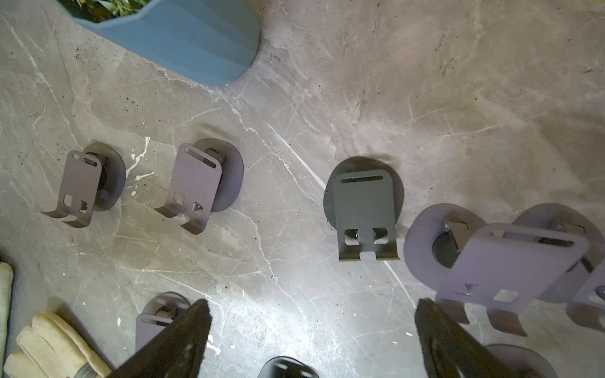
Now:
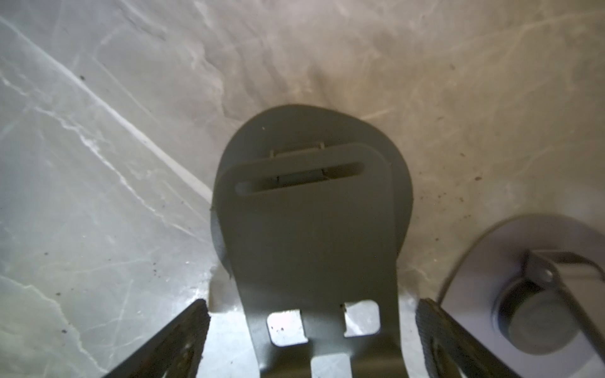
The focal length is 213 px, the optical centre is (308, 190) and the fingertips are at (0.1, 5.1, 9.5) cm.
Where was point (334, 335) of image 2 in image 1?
[370, 243]
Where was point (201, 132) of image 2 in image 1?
[325, 164]
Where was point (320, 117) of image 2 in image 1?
[369, 161]
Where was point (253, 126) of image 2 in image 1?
[344, 163]
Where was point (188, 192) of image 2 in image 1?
[317, 185]
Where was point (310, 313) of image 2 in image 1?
[361, 232]
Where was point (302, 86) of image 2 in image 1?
[363, 150]
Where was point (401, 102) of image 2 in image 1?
[399, 158]
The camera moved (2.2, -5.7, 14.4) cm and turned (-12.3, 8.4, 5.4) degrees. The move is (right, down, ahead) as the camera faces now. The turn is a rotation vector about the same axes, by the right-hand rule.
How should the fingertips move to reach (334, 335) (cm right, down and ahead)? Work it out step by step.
Same point in image 1: (370, 243)
Lens distortion: small
With the camera's turn undone = (370, 243) rotated by (12.3, -8.4, -5.4) degrees = (338, 191)
Shift in y = 191 - 335 = -144 px
Pixels from centre = 191 - 190 = 1 px
Depth = (focal length * move down - pixels from centre * move ahead) / shift = (213 * (-5.7) - 1 * 14.4) / (-144) = (-1214.1 - 14.4) / (-144) = -1228.5 / (-144) = 8.5 cm
Right of the camera: about 1.0 cm
Down from the camera: about 5.4 cm
From the fingertips = (right, down, depth) - fingertips = (1.0, 5.4, 8.5) - (0.1, 5.1, 9.5) = (0.9, 0.3, -1.0) cm
Between the fingers? yes
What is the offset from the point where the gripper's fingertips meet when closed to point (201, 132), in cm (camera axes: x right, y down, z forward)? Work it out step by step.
Same point in image 1: (325, 164)
Lens distortion: small
With the camera's turn undone = (325, 164) rotated by (12.3, -8.4, -5.4) degrees = (289, 115)
Shift in x = 289 - 201 = 88 px
Pixels from centre = 289 - 308 = -19 px
Depth = (focal length * move right - pixels from centre * move ahead) / shift = (213 * 2.2 - (-19) * 14.4) / 88 = (468.6 - (-273.6)) / 88 = 742.2 / 88 = 8.4 cm
Right of the camera = (x - centre x) * depth / focal length = (201 - 308) * 8.4 / 213 = -4.2 cm
Down from the camera = (y - centre y) * depth / focal length = (132 - 190) * 8.4 / 213 = -2.3 cm
From the fingertips = (right, down, depth) - fingertips = (-4.2, -2.3, 8.4) - (0.1, 5.1, 9.5) = (-4.3, -7.4, -1.1) cm
Between the fingers? no
